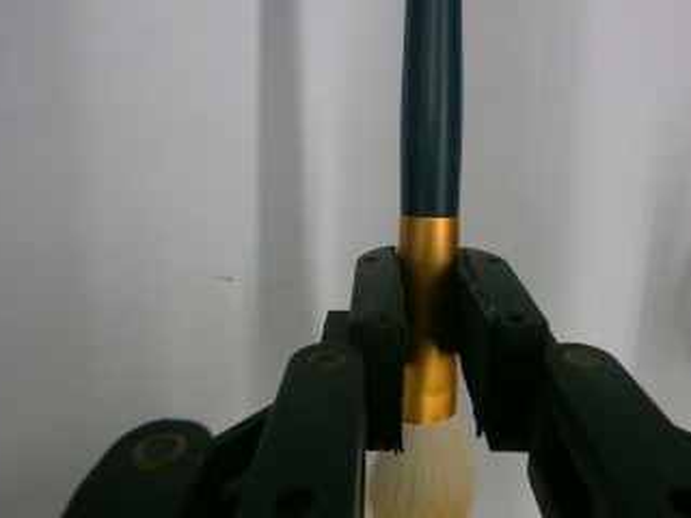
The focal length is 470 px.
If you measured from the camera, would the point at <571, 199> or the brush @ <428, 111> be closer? brush @ <428, 111>
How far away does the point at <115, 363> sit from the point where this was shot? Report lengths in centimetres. 15.5
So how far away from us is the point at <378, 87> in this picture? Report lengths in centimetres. 15.3
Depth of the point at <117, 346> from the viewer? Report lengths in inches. 6.1
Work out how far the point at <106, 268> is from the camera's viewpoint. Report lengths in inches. 5.9
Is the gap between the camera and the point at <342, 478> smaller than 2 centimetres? no
